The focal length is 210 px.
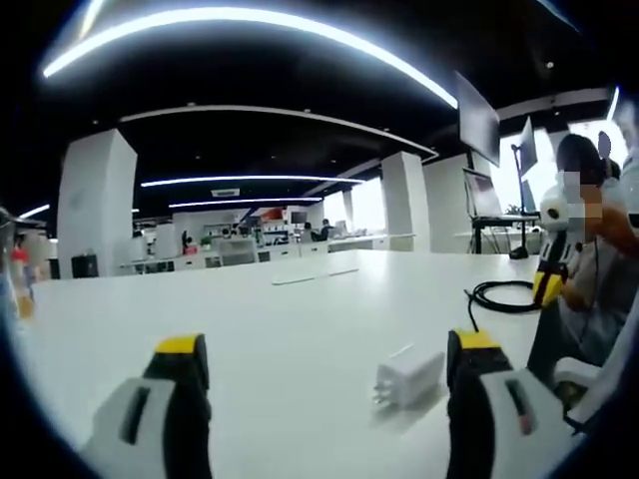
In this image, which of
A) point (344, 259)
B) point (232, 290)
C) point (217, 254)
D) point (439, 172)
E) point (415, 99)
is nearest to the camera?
point (232, 290)

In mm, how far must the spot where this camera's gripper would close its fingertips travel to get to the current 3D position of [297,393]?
93

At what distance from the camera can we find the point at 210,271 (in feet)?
2.999

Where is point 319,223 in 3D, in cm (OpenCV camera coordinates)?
(-12.9, -46.6, 640.1)

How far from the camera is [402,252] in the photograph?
0.982m

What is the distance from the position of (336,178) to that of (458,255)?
5.518m

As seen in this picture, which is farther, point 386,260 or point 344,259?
point 344,259

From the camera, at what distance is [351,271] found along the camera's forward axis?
0.697 meters

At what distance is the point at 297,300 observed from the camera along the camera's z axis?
432 millimetres

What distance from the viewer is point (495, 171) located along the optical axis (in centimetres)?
337.3

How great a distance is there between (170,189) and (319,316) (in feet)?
19.918

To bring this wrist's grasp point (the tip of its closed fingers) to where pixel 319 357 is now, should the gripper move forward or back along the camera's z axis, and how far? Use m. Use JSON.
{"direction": "forward", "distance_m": 0.085}

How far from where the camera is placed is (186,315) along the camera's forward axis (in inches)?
13.42

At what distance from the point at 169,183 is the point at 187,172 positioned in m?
0.639

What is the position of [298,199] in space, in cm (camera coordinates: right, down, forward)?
(-75.9, -118.3, 624.8)

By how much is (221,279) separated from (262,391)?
64.8 cm

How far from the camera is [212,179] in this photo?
14.602 ft

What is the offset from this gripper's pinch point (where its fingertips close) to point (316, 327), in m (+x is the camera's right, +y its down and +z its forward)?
(-0.008, 0.082, 0.169)

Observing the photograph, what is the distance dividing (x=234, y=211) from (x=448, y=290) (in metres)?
6.208

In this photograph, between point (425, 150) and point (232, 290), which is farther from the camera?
point (425, 150)

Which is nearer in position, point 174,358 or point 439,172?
point 174,358

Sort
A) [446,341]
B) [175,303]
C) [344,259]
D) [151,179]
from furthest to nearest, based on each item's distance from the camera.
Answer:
[151,179] > [344,259] > [175,303] > [446,341]

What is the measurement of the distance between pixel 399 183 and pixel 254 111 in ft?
11.888

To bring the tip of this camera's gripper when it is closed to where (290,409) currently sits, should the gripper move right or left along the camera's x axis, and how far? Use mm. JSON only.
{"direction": "left", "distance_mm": 24}

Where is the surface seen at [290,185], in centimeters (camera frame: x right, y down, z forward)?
(-97.2, -156.0, 599.1)

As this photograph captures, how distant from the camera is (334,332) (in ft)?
0.887

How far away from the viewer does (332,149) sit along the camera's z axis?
14.266 ft
